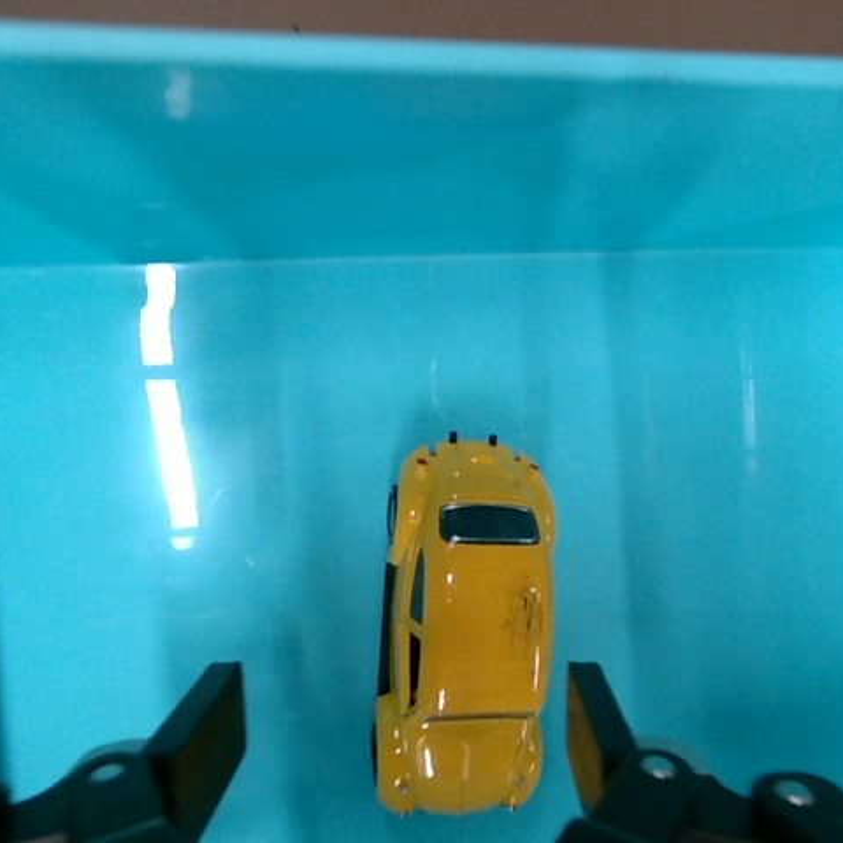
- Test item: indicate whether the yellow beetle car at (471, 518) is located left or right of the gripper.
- right
